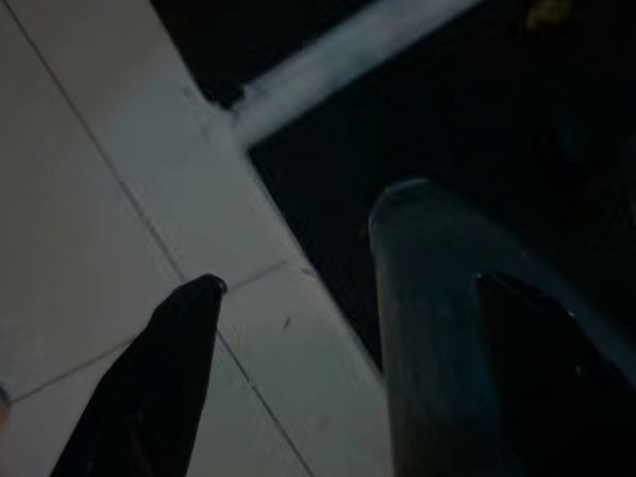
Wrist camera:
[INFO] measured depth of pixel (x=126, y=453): 2.5 inches.
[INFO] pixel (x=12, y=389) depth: 21.1 inches.
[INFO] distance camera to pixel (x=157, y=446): 2.8 inches.
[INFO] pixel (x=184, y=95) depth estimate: 17.0 inches.
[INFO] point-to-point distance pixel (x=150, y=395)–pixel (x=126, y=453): 0.3 inches.
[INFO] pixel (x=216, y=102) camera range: 16.8 inches.
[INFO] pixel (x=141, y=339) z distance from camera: 3.1 inches.
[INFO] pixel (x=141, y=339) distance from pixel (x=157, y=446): 0.7 inches.
